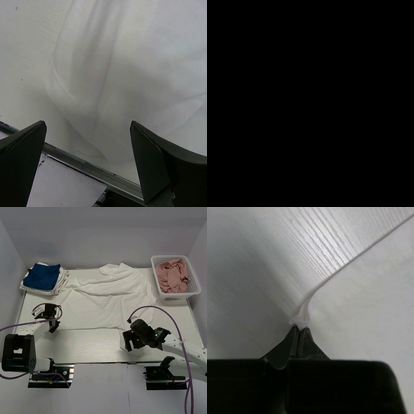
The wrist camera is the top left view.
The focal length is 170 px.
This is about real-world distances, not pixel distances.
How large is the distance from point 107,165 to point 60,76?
12.4 centimetres

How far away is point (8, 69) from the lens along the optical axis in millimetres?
179

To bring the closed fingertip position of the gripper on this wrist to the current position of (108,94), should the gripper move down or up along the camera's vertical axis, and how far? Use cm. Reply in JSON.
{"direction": "up", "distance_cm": 2.8}

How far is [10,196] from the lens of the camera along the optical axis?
0.084 m

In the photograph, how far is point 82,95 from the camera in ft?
0.590

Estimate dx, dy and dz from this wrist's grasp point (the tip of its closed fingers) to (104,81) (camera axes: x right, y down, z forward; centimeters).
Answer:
(1.4, -4.1, 2.3)

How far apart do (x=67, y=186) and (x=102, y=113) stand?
0.416ft

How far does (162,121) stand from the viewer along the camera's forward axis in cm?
18.1

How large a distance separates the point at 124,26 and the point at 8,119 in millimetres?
173

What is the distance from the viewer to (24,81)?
0.598 ft

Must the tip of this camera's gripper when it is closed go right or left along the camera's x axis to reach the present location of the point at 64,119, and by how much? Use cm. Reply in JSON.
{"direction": "left", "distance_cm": 3.2}

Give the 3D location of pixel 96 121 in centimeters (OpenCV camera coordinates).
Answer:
(-0.8, 2.1, 19.0)

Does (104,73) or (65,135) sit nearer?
(104,73)

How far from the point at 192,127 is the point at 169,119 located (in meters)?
0.025

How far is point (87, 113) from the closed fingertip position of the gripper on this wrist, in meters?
0.040

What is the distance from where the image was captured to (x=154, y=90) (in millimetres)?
169

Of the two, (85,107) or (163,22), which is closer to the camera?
(163,22)

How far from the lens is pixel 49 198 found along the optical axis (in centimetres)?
24.8

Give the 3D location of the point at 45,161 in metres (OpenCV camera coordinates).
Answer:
(-0.077, 0.078, 0.219)

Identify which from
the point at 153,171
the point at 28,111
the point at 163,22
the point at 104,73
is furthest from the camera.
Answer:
the point at 28,111

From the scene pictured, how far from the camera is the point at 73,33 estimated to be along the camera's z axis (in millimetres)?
157

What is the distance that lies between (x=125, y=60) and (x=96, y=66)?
0.029m

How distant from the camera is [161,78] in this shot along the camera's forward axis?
16.3 centimetres

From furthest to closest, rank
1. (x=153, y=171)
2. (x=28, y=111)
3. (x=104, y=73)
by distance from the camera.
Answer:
(x=28, y=111) → (x=104, y=73) → (x=153, y=171)

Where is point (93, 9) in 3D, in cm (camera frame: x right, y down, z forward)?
(-0.9, -8.2, 14.7)

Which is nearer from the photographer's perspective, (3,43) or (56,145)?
(3,43)

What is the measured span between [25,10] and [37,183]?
22.1 centimetres
